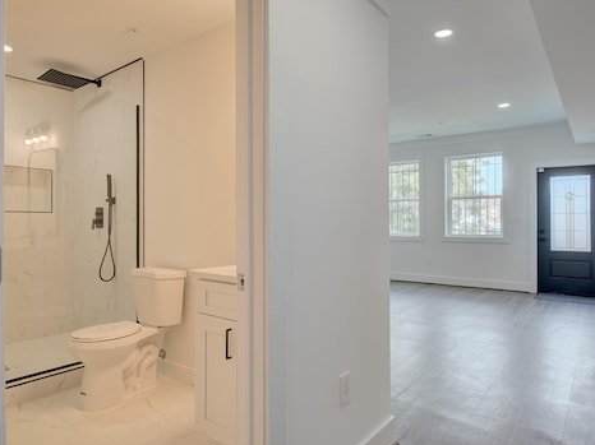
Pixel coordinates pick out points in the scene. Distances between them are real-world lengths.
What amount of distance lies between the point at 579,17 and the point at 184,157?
107 inches

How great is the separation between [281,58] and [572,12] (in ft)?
6.57

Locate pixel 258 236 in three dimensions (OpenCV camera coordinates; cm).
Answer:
(-13, 5, 134)

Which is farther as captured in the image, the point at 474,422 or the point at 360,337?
the point at 474,422

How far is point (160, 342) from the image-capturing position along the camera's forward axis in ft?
10.2

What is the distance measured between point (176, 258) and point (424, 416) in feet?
6.68

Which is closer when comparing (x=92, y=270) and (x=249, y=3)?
(x=249, y=3)

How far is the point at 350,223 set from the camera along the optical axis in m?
1.81

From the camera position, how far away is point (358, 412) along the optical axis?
1.81 meters

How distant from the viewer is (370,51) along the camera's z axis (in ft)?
6.55

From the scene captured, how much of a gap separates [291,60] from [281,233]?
631 millimetres

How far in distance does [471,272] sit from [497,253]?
0.55 meters

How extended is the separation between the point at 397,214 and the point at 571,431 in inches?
237

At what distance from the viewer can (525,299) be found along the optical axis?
5903 mm

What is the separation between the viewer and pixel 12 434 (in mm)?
2250

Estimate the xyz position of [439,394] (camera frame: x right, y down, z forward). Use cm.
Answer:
(98, 118, 268)

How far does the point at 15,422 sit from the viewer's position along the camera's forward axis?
2.39 meters

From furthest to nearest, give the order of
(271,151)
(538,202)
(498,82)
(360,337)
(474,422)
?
(538,202)
(498,82)
(474,422)
(360,337)
(271,151)

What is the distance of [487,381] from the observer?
2.87 m

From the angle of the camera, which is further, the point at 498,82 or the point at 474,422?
the point at 498,82

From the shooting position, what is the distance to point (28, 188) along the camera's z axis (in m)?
3.64

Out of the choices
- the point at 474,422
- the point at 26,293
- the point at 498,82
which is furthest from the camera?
the point at 498,82

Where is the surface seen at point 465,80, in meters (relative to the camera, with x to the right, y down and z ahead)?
(1.82, -1.53, 4.32)
